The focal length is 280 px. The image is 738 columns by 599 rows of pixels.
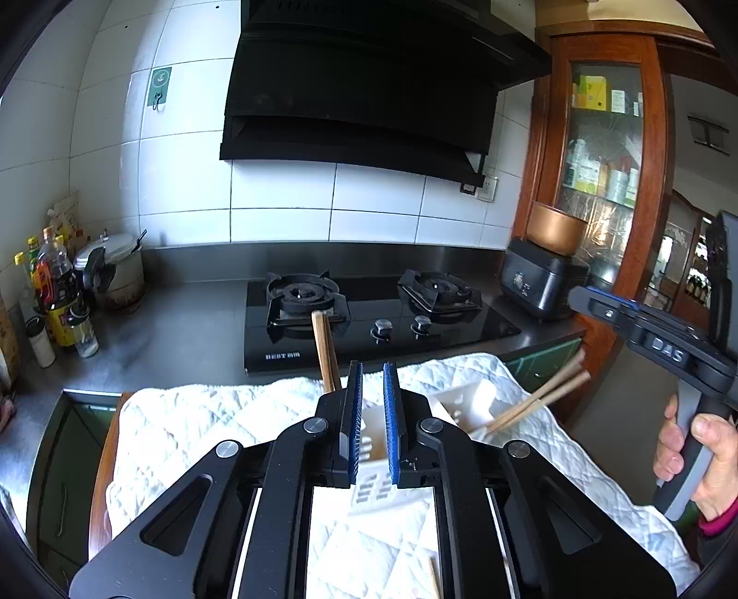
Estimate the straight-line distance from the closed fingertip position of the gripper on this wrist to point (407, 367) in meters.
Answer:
0.428

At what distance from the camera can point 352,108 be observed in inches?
26.67

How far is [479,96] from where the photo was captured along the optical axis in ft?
2.519

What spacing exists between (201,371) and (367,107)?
0.794 meters

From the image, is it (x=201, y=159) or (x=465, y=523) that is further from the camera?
(x=201, y=159)

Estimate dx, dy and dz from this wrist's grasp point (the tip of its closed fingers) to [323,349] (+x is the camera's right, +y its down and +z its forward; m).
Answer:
(-0.038, 0.005, 0.083)

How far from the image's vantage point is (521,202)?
44.45 inches

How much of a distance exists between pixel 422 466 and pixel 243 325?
0.649 meters

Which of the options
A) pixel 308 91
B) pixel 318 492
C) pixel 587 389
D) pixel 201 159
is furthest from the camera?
pixel 587 389

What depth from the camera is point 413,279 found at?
0.893m

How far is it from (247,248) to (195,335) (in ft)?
1.188

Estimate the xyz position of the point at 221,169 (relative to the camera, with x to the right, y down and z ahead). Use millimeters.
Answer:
(-454, -388, 707)

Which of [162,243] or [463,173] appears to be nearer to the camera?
[162,243]

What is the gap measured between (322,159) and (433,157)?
1.218 feet

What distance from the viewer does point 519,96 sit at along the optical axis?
0.903 meters

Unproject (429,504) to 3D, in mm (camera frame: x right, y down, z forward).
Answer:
(72, 261, 286)

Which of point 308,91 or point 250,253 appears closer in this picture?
point 308,91

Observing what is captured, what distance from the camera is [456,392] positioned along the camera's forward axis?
0.303 metres

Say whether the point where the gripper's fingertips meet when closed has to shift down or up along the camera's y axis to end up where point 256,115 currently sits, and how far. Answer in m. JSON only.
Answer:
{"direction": "up", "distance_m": 0.534}

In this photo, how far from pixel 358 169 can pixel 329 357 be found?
0.797 meters

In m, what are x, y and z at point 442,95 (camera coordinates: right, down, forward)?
(0.227, -0.659, 0.733)

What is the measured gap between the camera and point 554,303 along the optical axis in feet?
2.664

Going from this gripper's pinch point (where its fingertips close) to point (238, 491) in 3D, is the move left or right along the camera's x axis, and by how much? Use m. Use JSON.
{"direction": "left", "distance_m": 0.033}

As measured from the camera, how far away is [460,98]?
0.755m

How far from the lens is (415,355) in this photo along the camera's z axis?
624 millimetres

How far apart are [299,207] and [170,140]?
1.609 ft

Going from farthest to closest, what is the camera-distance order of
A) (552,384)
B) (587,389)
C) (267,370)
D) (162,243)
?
1. (587,389)
2. (162,243)
3. (267,370)
4. (552,384)
